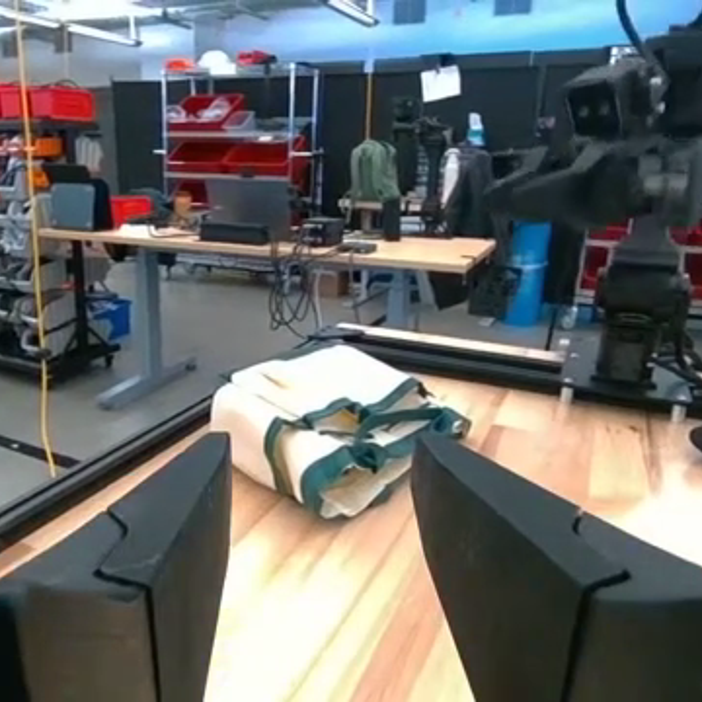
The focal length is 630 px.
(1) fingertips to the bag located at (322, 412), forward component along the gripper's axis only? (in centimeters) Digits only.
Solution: 33.5
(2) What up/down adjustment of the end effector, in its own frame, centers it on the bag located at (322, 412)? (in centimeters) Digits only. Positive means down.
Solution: 14.5
